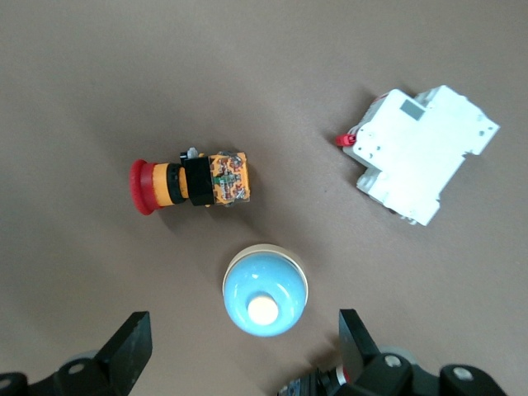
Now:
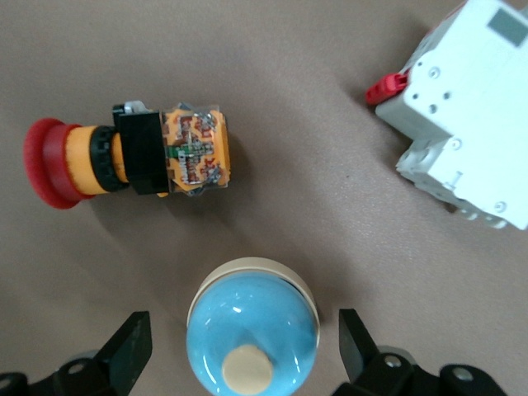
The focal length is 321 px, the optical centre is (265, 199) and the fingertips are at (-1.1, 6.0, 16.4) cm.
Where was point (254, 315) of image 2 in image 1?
[266, 279]
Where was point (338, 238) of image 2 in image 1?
[320, 230]
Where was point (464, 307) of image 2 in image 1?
[402, 275]
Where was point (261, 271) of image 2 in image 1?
[270, 253]
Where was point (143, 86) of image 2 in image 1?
[192, 134]
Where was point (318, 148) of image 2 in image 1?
[306, 173]
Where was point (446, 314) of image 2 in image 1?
[391, 280]
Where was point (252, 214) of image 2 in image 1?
[263, 215]
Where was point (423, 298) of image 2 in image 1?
[376, 269]
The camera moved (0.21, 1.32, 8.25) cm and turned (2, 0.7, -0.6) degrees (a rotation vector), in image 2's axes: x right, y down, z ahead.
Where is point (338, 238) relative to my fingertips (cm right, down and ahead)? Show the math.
Same point in image 1: (320, 230)
Lens distortion: small
With the camera's turn undone = (320, 230) rotated by (-2, -0.7, 0.6) degrees = (316, 242)
Parallax in x = 316 - 338 = -22 px
Pixels from centre = 316 - 265 = 51 px
Depth = (focal length * move right - pixels from centre * move ahead) / parallax = (321 * 0.21 - 51 * 8.25) / (-22) = (67.41 - 420.75) / (-22) = -353.34 / (-22) = 16.1 cm
Right of the camera = (x - centre x) * depth / focal length = (338 - 265) * 16.1 / 321 = 3.7 cm
Down from the camera = (y - centre y) * depth / focal length = (238 - 199) * 16.1 / 321 = 2.0 cm
Offset = (right, down, depth) - fingertips = (3.7, 2.0, 16.1) - (-1.1, 6.0, 16.4) = (4.8, -4.0, -0.3) cm
Is that point where the fingertips would close? no
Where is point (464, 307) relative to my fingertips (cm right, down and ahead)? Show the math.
Same point in image 1: (402, 275)
Lens distortion: small
With the camera's turn undone = (402, 275) rotated by (-2, -0.7, 0.6) degrees = (398, 288)
Parallax in x = 398 - 464 = -66 px
Pixels from centre = 398 - 265 = 133 px
Depth = (focal length * move right - pixels from centre * move ahead) / parallax = (321 * 0.21 - 133 * 8.25) / (-66) = (67.41 - 1097.25) / (-66) = -1029.84 / (-66) = 15.6 cm
Right of the camera = (x - centre x) * depth / focal length = (464 - 265) * 15.6 / 321 = 9.7 cm
Down from the camera = (y - centre y) * depth / focal length = (307 - 199) * 15.6 / 321 = 5.2 cm
Offset = (right, down, depth) - fingertips = (9.7, 5.2, 15.6) - (-1.1, 6.0, 16.4) = (10.8, -0.8, -0.8) cm
Is that point where the fingertips would close? no
